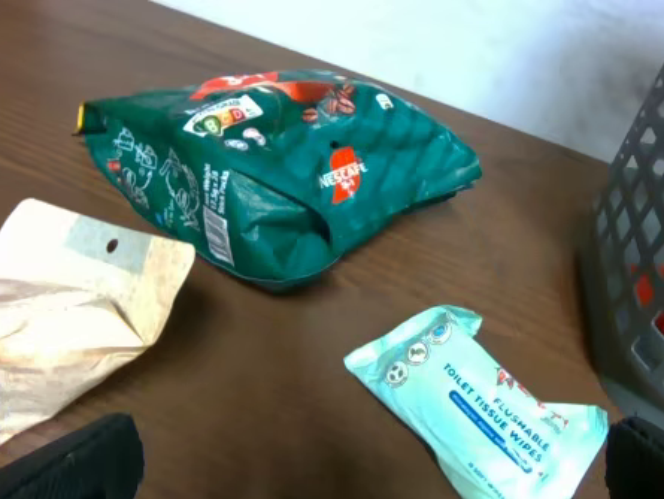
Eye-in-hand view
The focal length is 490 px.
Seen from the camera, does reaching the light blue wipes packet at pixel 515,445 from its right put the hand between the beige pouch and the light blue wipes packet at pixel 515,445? no
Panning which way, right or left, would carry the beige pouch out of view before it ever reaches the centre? right
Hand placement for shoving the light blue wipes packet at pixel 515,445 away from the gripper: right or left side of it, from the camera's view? left
